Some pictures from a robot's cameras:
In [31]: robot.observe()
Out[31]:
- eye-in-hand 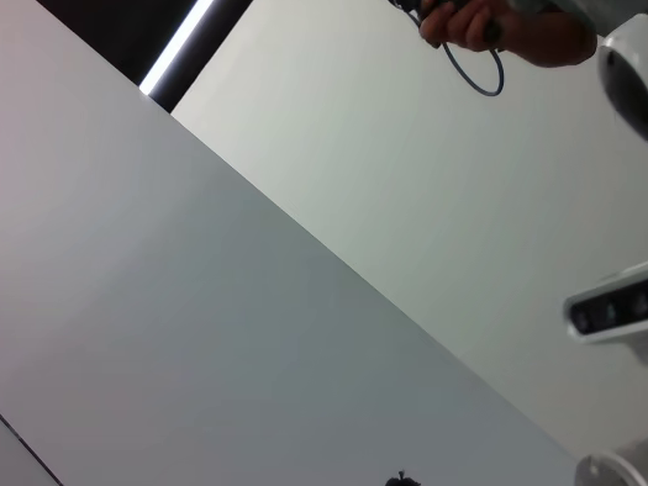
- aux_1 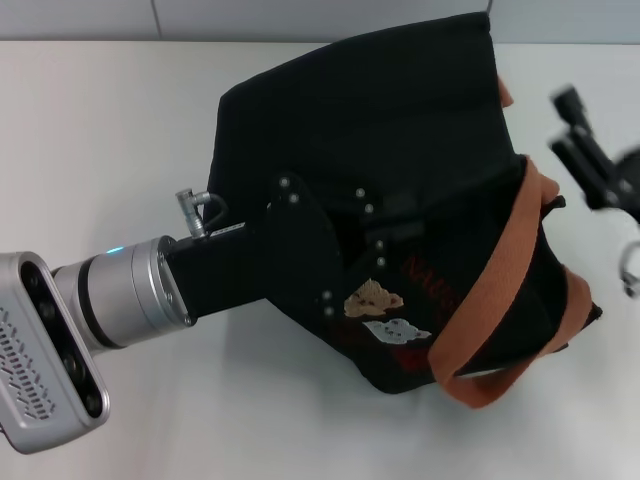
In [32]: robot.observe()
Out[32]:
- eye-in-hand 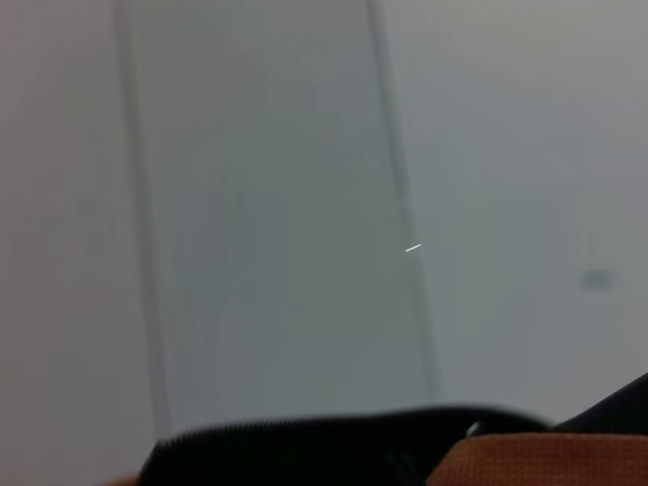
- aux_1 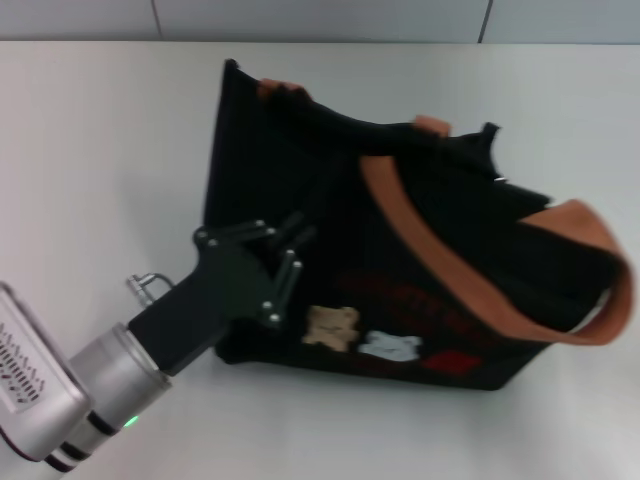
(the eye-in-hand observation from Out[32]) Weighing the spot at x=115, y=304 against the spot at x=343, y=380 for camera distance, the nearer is the spot at x=115, y=304.
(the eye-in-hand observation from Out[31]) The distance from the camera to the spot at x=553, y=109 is 1.76 m.
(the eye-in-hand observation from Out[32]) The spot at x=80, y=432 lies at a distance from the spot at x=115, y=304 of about 0.10 m.
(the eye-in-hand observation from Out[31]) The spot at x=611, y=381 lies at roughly 1.58 m from the camera.
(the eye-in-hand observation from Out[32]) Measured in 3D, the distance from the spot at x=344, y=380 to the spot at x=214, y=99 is 0.31 m.
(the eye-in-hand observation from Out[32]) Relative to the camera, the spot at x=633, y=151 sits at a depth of 0.79 m.
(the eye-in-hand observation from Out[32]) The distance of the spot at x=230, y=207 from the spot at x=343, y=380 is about 0.22 m.
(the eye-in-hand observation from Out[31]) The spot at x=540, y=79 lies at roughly 1.79 m from the camera.
